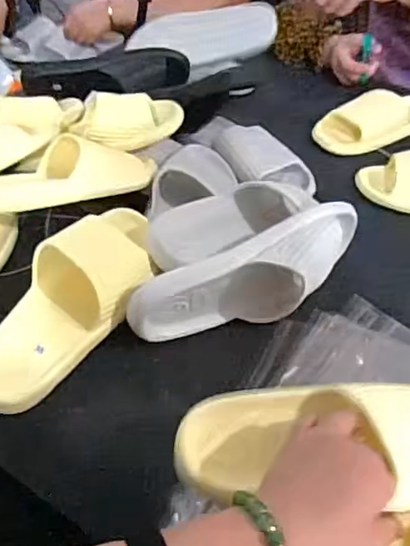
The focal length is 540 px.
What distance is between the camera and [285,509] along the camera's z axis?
330mm

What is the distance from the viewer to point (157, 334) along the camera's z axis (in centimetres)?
53.7

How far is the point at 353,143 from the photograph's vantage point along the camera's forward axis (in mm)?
882

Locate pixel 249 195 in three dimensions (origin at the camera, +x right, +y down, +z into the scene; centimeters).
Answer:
(5.5, -9.4, 70.0)

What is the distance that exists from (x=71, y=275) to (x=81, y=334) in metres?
0.058

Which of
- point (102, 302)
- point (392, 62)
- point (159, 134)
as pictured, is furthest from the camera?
point (392, 62)

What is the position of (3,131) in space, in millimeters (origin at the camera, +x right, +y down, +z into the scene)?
(-247, -169, 665)

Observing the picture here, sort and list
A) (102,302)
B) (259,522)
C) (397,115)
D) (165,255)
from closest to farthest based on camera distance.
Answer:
(259,522) → (102,302) → (165,255) → (397,115)

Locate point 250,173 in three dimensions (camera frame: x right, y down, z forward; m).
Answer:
(0.060, -0.131, 0.755)

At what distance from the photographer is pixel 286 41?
3.714 ft

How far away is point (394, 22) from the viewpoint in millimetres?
1161

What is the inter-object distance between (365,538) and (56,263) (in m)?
0.358

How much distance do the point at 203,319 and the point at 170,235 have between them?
97 mm

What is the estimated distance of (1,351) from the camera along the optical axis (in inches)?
20.00

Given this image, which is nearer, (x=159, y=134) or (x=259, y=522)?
(x=259, y=522)

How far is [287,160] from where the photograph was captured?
2.587 feet

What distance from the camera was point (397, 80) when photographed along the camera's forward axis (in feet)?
3.993

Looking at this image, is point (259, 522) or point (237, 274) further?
point (237, 274)

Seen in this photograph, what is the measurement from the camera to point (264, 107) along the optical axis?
1.051m

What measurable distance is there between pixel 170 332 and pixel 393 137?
524 millimetres

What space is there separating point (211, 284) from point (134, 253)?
0.090 metres

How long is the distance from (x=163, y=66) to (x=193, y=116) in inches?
3.72

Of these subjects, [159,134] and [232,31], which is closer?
[159,134]
